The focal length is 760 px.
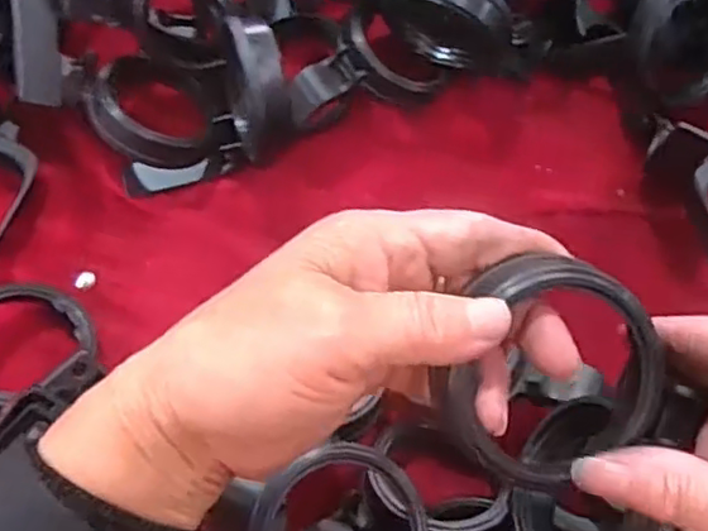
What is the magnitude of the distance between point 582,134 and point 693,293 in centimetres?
11.0

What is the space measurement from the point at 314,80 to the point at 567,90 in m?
0.15

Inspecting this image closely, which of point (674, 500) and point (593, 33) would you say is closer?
point (674, 500)

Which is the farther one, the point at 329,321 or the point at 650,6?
the point at 650,6

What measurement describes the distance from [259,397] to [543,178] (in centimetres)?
29.1

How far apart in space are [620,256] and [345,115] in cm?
17.7

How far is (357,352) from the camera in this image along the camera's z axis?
0.20 meters

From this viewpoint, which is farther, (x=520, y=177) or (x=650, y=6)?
(x=520, y=177)

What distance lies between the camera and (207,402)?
0.20m

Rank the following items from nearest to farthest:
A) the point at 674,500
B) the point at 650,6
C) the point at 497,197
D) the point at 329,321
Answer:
the point at 329,321 < the point at 674,500 < the point at 650,6 < the point at 497,197

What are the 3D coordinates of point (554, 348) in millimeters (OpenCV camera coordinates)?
(60, 25, 228)

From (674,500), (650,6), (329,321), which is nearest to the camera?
(329,321)

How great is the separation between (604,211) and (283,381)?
0.29 m

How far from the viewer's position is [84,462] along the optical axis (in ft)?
0.69

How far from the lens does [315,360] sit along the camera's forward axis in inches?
7.70

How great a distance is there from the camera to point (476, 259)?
9.35 inches

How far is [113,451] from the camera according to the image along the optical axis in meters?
0.21

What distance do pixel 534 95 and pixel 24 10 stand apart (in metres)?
0.28

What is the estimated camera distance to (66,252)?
0.43 m

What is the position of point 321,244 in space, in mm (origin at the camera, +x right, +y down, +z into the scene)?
(-9, -6, 217)

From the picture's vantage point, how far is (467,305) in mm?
217

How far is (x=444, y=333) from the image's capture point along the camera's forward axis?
21.0cm

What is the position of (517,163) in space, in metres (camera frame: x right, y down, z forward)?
(0.097, -0.060, 0.444)
